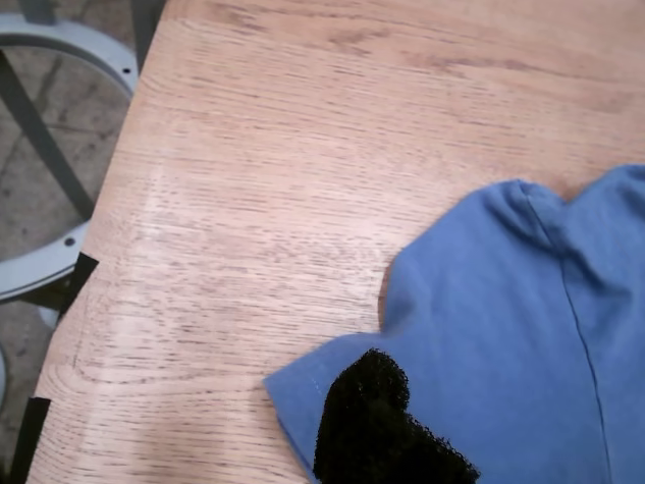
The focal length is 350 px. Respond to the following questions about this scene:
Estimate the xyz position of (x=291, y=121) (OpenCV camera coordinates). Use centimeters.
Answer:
(-2.0, -7.7, 22.7)

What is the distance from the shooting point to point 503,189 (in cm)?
22.6

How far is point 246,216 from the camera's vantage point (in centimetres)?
19.6

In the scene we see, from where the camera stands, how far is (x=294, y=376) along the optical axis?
0.152 meters

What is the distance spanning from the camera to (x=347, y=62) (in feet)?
0.845

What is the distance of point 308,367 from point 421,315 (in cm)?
5.9

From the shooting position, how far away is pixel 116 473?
142 millimetres

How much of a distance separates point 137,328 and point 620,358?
0.256 m

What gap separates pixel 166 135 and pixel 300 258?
0.108 m

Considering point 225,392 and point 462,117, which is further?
point 462,117

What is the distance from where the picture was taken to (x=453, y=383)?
176 millimetres

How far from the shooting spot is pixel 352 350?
0.159 meters

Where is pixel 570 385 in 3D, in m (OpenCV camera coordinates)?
(0.130, 0.076, 0.186)

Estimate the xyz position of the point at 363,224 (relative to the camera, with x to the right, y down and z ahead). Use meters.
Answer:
(0.024, -0.010, 0.207)

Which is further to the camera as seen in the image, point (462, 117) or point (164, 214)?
point (462, 117)

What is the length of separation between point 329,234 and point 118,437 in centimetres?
13.3

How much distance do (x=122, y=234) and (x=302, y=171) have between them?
0.103m

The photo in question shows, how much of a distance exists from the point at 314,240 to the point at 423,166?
3.68 inches

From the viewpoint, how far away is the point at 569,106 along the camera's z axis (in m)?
0.285

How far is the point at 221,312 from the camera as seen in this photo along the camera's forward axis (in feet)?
0.571

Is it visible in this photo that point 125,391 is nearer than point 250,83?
Yes
